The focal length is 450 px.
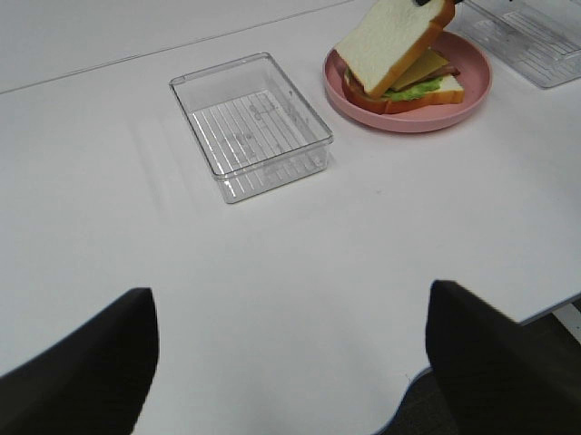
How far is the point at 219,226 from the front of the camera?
0.457 meters

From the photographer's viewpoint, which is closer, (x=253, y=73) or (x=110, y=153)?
(x=110, y=153)

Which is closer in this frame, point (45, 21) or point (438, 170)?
point (438, 170)

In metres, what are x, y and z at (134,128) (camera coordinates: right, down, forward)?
(-0.194, -0.088, 0.567)

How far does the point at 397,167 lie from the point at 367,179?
39mm

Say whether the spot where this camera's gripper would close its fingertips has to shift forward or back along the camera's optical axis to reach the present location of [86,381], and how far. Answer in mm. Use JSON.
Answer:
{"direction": "back", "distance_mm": 39}

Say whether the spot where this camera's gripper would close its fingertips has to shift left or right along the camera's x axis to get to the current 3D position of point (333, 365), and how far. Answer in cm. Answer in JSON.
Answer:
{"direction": "right", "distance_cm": 3.6}

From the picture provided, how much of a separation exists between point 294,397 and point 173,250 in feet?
0.596

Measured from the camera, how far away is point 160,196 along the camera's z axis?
0.488 metres

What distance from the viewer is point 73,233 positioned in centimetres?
45.9

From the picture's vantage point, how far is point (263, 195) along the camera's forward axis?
0.482 meters

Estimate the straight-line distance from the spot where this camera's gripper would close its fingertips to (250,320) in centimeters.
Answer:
27.7

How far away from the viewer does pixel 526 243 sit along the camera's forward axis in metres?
0.425

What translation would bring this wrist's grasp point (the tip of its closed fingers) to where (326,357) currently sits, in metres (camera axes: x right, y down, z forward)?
(0.030, 0.097, 0.241)

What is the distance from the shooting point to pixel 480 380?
9.3 cm

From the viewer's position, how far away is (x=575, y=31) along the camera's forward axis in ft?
2.057

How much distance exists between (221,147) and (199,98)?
87 millimetres

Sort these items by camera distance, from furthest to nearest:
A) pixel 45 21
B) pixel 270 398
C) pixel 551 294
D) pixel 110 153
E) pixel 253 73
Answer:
pixel 45 21, pixel 253 73, pixel 110 153, pixel 551 294, pixel 270 398

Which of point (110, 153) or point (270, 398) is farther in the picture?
point (110, 153)

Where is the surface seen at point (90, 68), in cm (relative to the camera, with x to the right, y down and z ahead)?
(-29.1, -19.0, 66.2)

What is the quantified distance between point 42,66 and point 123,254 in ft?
1.303

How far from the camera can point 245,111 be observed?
0.578 meters

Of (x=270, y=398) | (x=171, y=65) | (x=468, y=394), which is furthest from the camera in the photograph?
(x=171, y=65)

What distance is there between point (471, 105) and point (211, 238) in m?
0.333

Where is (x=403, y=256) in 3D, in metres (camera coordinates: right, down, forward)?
(0.108, 0.056, 0.421)

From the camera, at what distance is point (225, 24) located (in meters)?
0.728

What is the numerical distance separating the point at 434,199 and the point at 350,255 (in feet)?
0.370
